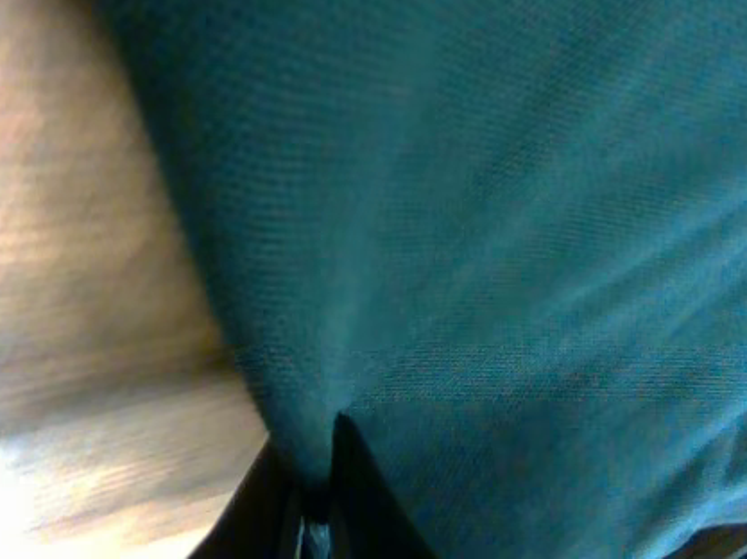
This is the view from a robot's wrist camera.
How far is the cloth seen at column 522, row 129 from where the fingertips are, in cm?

6.1

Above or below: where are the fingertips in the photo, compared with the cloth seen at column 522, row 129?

below

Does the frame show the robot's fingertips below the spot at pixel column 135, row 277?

yes

